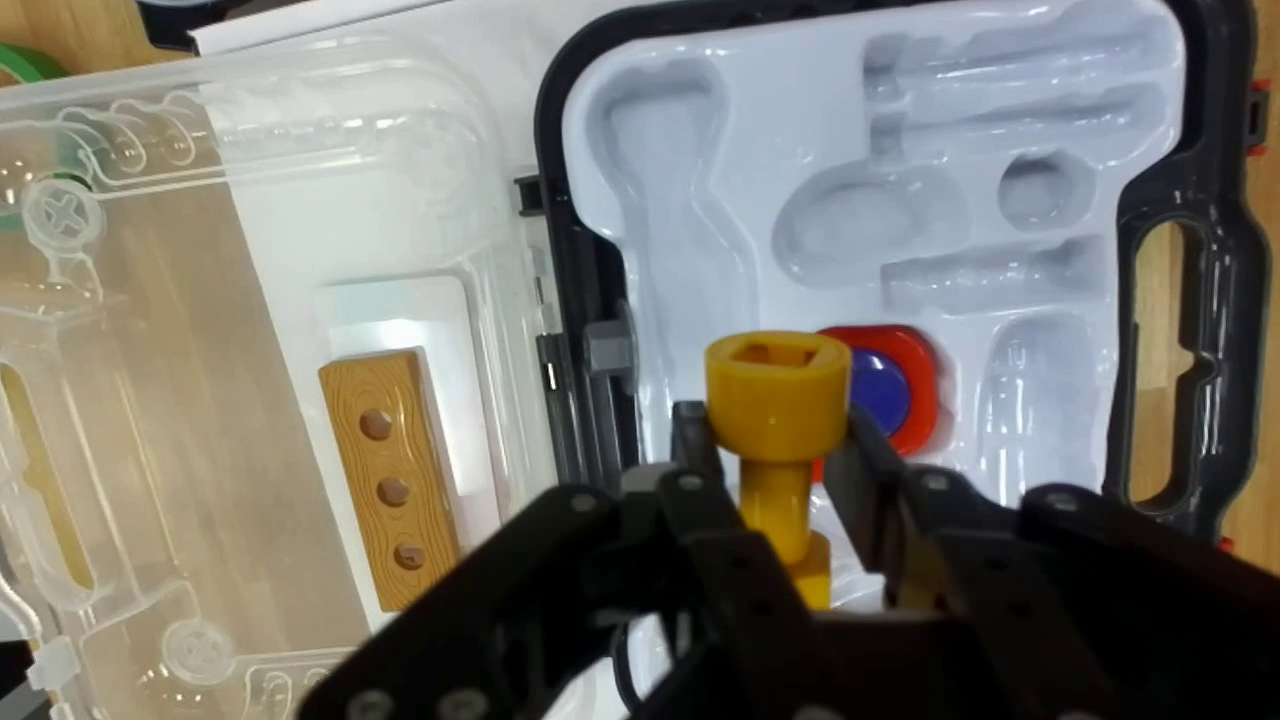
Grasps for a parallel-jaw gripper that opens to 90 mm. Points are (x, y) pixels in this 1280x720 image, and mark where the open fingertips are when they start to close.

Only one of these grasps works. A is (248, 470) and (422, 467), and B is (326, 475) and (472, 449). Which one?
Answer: B

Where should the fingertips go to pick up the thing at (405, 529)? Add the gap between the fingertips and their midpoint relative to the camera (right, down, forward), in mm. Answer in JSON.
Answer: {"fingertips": [[337, 484], [468, 468]], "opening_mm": 60, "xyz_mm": [-103, 49, 319]}

